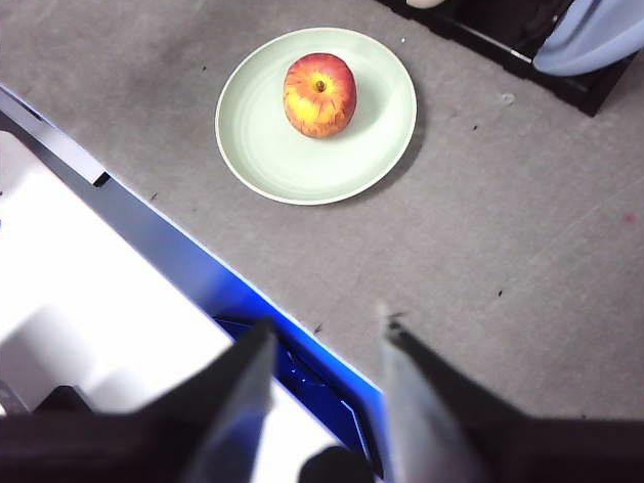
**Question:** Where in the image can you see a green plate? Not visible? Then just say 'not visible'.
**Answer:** [379, 127]

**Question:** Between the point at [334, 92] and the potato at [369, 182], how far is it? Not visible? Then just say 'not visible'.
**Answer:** not visible

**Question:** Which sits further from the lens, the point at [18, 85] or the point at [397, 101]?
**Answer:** It would be the point at [18, 85].

